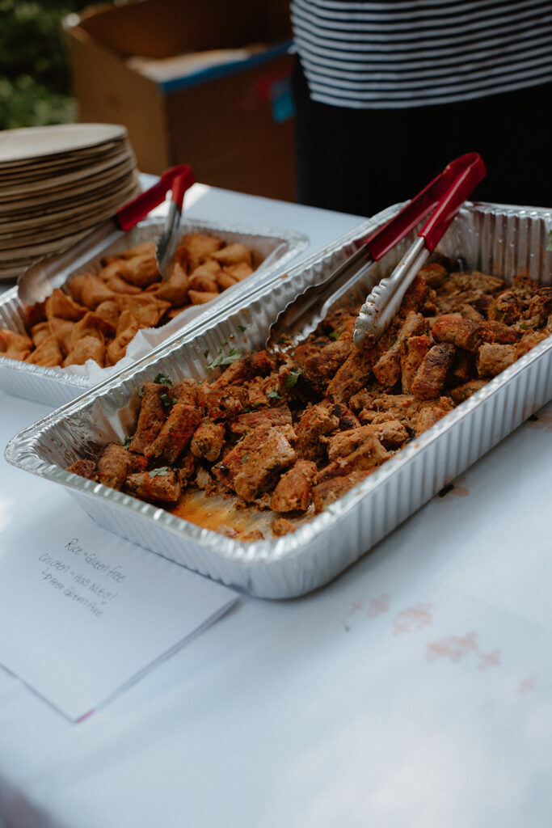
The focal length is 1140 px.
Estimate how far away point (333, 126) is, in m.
1.110
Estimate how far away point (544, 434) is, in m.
0.759
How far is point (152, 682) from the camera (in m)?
0.642
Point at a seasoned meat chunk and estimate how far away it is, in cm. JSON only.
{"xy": [246, 450], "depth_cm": 74.3}
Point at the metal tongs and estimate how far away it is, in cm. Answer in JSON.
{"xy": [377, 248], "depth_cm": 88.2}
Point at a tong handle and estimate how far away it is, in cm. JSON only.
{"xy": [426, 202], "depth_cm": 90.8}
